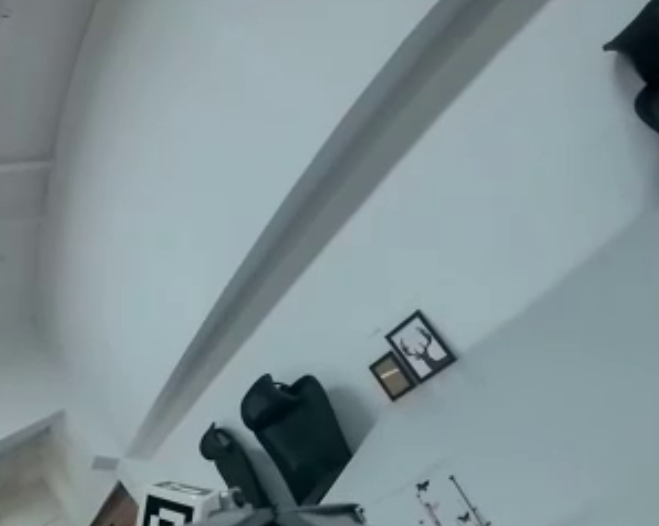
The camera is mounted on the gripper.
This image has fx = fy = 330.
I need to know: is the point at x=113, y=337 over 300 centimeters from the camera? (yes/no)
No.
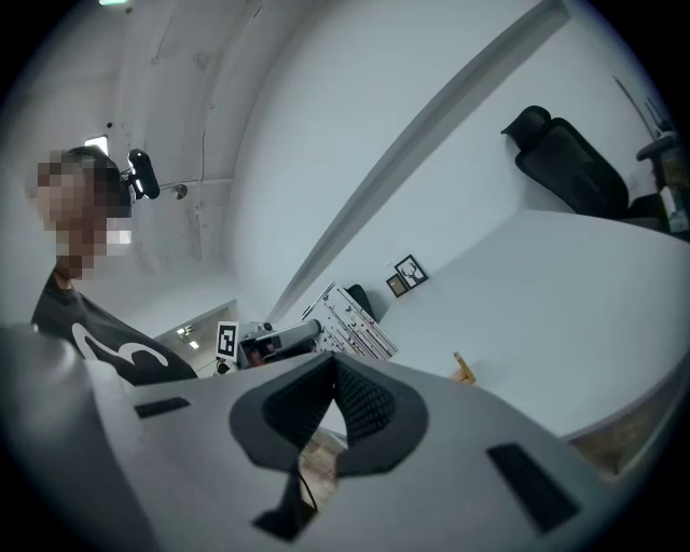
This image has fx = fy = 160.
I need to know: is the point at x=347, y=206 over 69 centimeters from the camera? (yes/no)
Yes.
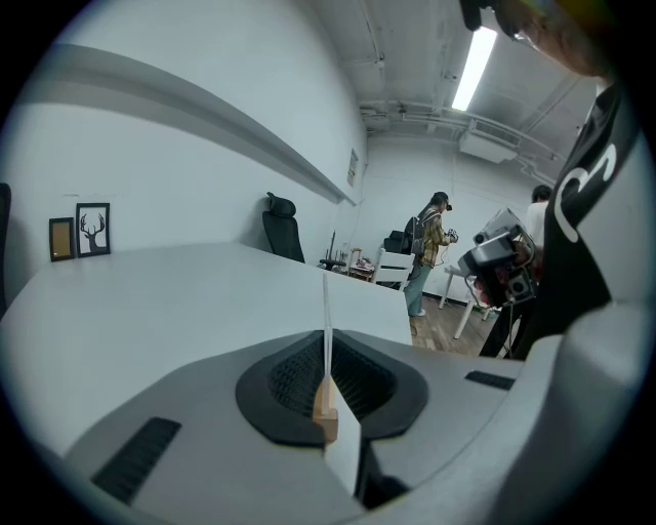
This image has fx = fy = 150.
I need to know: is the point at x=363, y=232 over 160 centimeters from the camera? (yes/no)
Yes.
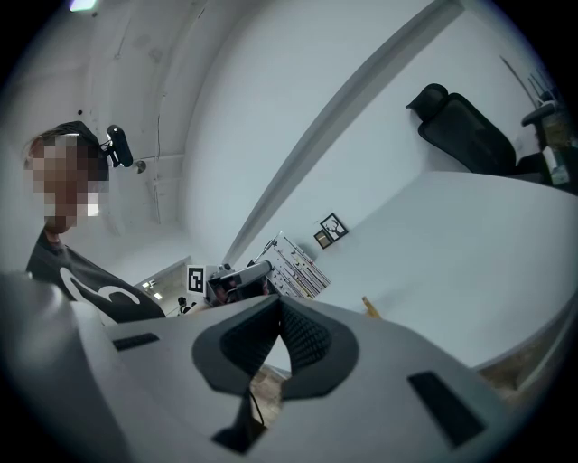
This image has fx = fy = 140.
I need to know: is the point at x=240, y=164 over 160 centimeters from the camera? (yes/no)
No.
